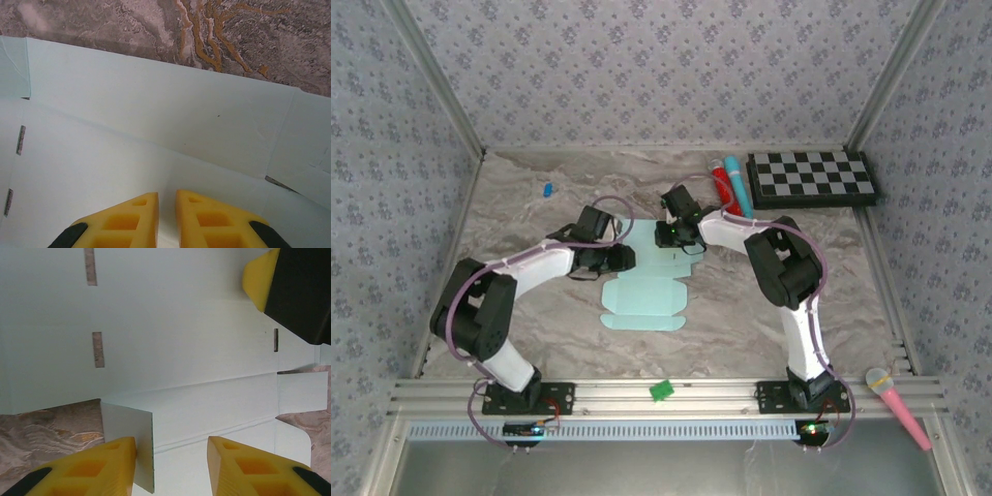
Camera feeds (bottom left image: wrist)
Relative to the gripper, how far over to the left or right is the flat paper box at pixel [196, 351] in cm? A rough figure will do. 2 centimetres right
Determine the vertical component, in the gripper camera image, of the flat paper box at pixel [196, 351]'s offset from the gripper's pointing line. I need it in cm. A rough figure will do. 2 centimetres up
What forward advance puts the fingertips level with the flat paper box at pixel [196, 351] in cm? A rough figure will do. 7 centimetres
